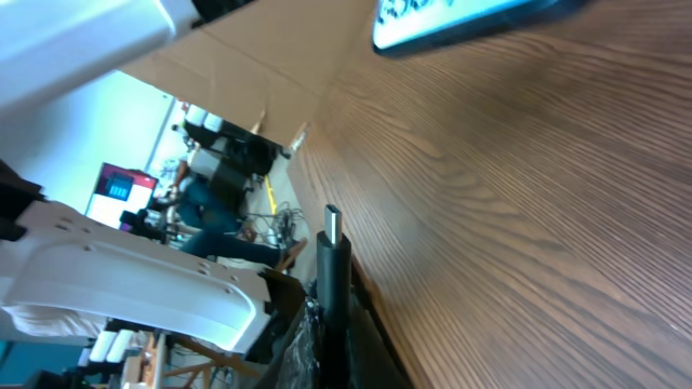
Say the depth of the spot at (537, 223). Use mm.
310 millimeters
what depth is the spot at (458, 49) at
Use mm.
480 millimeters
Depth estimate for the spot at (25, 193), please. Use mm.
234 millimeters
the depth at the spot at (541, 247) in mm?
301 millimeters
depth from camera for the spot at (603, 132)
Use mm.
289 millimeters
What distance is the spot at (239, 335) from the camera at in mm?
296 millimeters
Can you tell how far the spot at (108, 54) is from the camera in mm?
187 millimeters
